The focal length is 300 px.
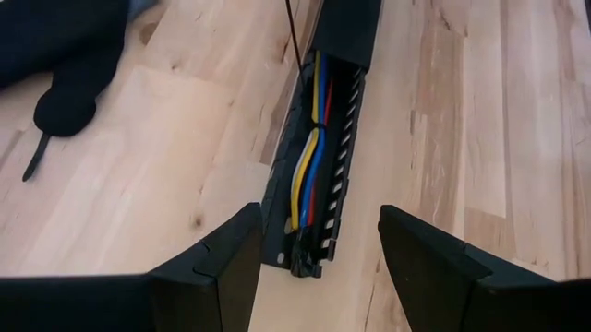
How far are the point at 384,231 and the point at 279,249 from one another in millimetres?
138

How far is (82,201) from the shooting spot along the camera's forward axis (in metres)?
0.207

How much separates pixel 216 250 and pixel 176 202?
16.7 centimetres

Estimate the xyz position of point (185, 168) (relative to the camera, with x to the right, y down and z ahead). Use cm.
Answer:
(-8.7, -0.1, 23.0)

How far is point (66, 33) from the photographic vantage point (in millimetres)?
223

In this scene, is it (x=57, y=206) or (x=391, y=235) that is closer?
(x=391, y=235)

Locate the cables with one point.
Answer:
(312, 171)

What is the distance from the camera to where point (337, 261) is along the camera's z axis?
9.13 inches

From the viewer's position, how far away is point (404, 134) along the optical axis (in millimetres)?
286

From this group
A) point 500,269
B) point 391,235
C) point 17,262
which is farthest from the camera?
point 17,262

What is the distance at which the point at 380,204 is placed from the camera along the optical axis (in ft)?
0.841

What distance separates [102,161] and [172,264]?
19.6 cm

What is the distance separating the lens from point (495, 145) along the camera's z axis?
306mm

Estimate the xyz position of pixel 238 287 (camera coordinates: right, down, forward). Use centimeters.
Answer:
(-1.5, 3.0, 7.5)

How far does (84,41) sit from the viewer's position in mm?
229

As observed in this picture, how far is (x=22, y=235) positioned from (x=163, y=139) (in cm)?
10.8

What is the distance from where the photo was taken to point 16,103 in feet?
0.717

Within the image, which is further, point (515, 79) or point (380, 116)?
point (515, 79)
